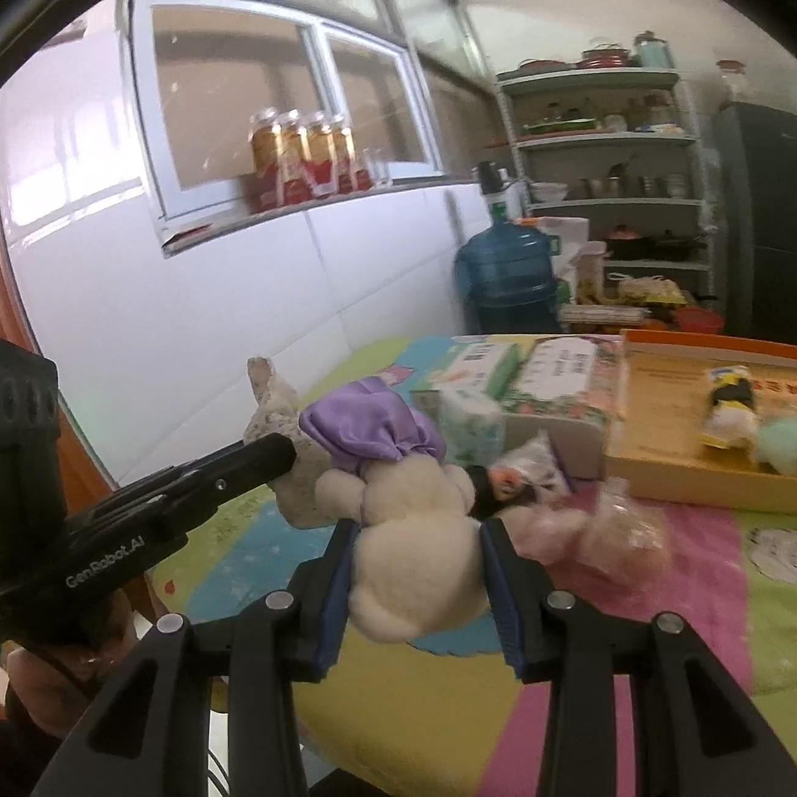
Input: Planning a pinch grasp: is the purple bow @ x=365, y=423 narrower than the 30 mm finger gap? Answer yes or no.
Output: no
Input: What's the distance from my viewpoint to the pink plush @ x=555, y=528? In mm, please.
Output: 189 mm
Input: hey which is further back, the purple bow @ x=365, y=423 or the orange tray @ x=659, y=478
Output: the orange tray
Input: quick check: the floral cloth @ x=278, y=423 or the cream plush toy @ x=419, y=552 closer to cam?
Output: the cream plush toy
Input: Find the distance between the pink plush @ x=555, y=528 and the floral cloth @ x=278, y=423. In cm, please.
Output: 15.3 cm
